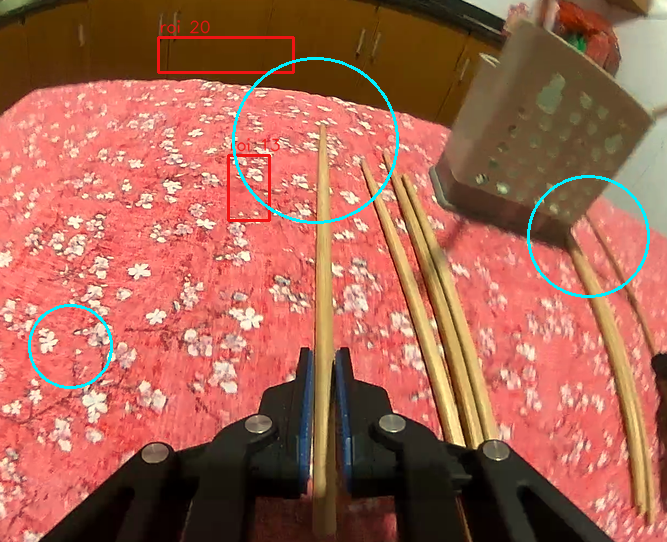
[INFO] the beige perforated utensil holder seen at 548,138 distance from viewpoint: 6.7 inches
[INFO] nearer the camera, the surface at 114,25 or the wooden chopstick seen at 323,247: The wooden chopstick seen at 323,247
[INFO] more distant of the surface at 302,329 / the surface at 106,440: The surface at 302,329
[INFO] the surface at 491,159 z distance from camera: 7.5 inches
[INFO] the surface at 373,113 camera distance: 11.9 inches
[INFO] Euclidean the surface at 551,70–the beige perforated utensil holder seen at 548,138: 1.9 inches
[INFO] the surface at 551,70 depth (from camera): 5.3 inches
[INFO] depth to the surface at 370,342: 5.6 inches
